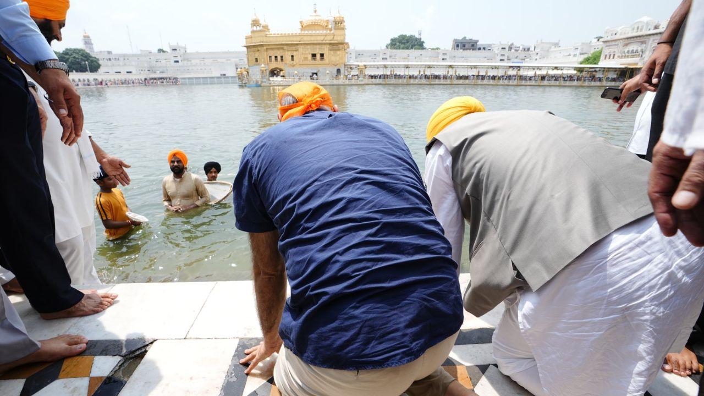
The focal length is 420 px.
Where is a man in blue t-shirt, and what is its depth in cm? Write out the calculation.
Position in the image: (346, 255)
Endpoints: (293, 86), (388, 395)
Apparent span = √((388 - 293)² + (395 - 86)²) = 323 px
Actual span ≈ 85.0 cm
Depth = focal length · actual span / apparent span = 420 · 85.0 / 323 = 110.5 cm
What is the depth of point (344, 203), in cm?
110.3
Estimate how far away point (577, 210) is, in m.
1.172
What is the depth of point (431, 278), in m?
1.098
